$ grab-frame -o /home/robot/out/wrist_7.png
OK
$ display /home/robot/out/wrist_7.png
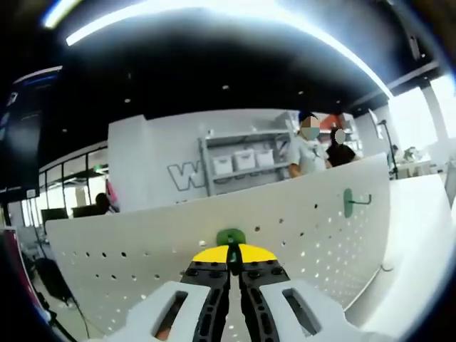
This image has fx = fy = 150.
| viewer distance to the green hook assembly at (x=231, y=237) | 0.1 m |
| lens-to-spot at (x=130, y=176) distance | 2.1 m |
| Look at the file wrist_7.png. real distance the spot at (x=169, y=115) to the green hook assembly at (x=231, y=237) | 2.9 m |
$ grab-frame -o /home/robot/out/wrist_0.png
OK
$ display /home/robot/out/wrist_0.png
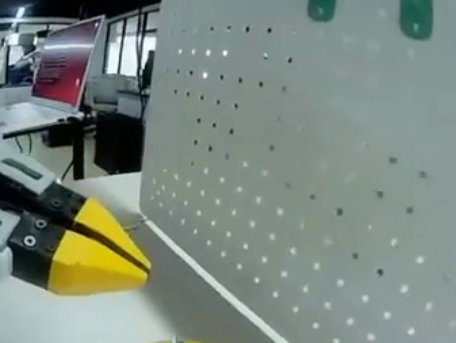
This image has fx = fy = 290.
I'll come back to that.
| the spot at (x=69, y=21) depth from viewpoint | 4.7 m |
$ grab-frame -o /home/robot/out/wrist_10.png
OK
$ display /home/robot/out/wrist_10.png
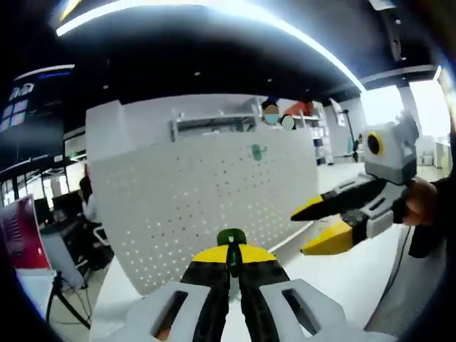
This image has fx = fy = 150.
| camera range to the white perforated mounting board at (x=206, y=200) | 0.3 m |
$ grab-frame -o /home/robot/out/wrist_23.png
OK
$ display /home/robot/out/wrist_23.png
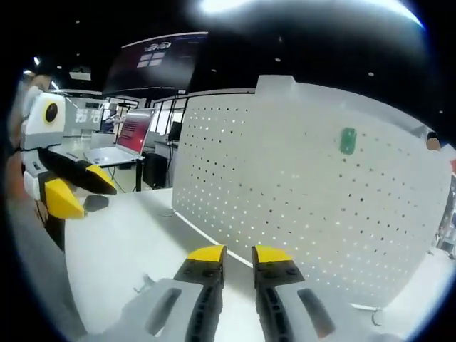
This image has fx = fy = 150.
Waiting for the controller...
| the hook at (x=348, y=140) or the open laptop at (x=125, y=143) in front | the hook |
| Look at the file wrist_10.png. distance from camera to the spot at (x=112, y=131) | 2.0 m |
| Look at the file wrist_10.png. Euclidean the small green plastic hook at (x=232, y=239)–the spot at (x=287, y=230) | 0.4 m |
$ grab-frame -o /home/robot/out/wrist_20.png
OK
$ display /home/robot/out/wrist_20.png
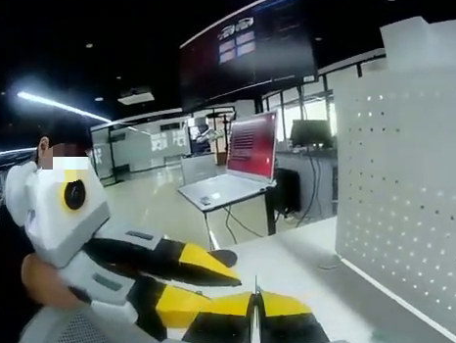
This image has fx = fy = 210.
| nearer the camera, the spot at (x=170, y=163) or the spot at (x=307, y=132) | the spot at (x=307, y=132) |
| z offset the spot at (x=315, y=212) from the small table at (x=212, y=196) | 1.7 m |
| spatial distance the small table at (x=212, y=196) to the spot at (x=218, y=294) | 0.3 m |
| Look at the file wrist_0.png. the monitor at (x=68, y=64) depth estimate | 0.6 m |
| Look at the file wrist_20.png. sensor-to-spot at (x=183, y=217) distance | 3.0 m |
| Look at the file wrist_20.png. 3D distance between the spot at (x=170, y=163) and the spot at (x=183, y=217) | 3.2 m |
